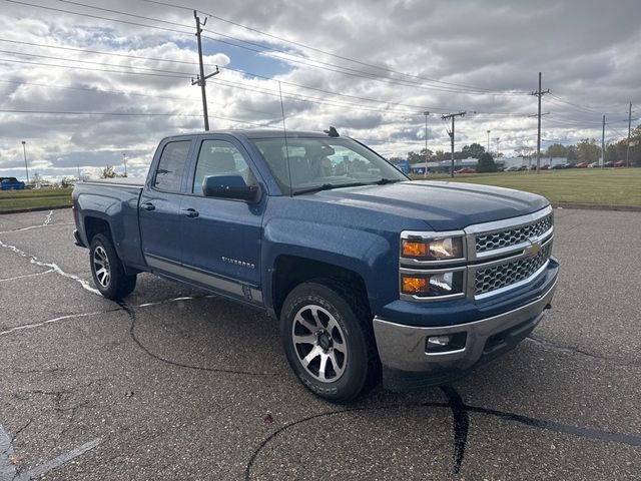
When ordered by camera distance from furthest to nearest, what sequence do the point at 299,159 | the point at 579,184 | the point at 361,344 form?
the point at 579,184 > the point at 299,159 > the point at 361,344

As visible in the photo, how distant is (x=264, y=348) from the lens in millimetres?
4227

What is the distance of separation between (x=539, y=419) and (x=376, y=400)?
1029 mm

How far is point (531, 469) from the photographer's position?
2.52 metres

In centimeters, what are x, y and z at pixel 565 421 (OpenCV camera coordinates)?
(151, 112, 295)

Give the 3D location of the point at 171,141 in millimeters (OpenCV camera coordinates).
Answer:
(-1510, -1001, 4844)

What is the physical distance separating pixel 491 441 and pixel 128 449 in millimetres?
2111

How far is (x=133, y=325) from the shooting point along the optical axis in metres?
4.93

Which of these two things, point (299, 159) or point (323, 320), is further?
point (299, 159)

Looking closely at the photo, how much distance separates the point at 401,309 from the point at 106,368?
2581mm

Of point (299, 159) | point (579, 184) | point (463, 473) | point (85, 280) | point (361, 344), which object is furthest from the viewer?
point (579, 184)

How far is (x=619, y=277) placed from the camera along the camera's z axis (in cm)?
620

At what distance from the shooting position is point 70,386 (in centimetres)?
359

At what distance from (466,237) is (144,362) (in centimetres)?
283

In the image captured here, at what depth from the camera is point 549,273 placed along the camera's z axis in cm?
353

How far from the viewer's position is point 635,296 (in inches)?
212

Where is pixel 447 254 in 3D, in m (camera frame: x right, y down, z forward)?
(0.71, 0.08, 2.69)

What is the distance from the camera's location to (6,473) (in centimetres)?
262

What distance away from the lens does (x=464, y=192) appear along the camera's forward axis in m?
3.45

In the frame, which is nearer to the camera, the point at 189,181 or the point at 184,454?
the point at 184,454

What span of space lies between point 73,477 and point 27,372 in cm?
167

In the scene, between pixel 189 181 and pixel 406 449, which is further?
pixel 189 181

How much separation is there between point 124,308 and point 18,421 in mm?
2453
